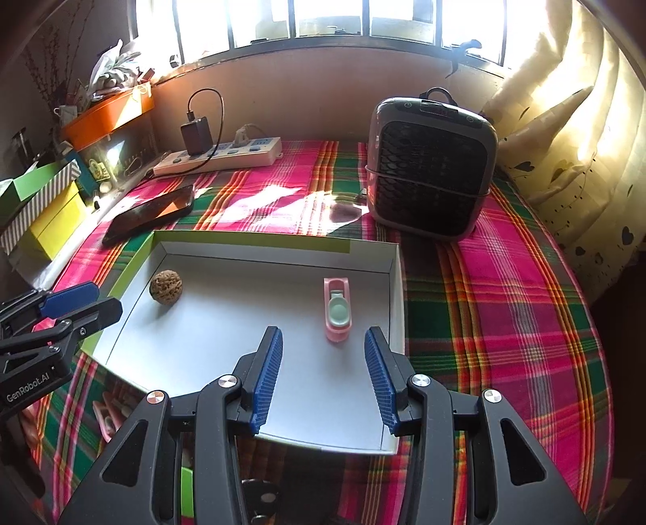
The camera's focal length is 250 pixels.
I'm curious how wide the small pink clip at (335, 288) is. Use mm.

17 mm.

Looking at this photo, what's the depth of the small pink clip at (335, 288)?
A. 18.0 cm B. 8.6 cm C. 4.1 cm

A. 18.0 cm

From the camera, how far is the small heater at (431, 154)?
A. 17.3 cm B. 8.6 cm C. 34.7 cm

A. 17.3 cm

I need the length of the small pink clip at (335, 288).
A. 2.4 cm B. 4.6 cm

B. 4.6 cm

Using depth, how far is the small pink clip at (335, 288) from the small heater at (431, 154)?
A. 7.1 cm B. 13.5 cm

B. 13.5 cm

